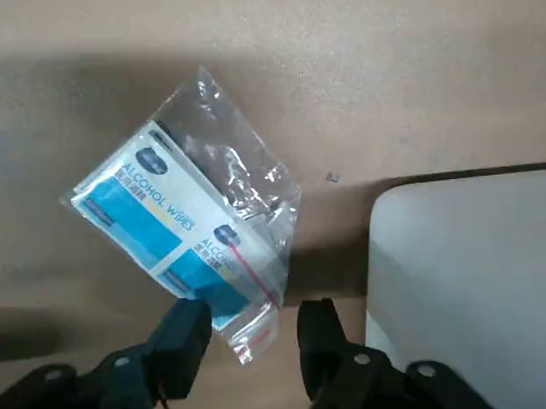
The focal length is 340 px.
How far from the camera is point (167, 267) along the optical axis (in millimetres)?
169

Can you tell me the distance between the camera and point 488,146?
6.75 inches

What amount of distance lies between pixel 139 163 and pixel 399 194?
11.9cm

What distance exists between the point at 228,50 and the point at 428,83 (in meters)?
0.093

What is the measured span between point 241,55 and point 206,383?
17.8 cm

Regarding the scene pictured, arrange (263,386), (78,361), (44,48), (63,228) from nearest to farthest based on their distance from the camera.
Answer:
(44,48)
(63,228)
(78,361)
(263,386)

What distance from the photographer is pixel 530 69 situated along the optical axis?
16.1 cm

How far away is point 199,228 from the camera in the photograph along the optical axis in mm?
165

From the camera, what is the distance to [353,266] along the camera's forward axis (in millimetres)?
184

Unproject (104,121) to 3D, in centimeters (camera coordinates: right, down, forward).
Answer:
(-7.2, -3.6, 14.4)

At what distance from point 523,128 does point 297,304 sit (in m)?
0.149

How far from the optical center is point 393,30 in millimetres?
147

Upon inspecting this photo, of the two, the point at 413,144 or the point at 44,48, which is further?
the point at 413,144

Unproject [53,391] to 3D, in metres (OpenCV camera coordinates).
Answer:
(-0.056, 0.048, 0.086)

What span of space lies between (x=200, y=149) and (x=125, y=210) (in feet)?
0.148

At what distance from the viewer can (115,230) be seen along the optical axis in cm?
15.9

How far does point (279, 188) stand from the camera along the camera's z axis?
16.4 cm

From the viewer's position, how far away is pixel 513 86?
0.163 m

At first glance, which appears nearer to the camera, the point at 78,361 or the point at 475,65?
the point at 475,65

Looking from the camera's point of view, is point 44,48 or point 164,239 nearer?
point 44,48

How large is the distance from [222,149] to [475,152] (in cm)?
12.8

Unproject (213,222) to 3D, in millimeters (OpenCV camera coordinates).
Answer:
(-29, 9, 165)

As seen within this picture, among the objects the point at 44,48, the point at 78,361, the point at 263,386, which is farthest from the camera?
the point at 263,386
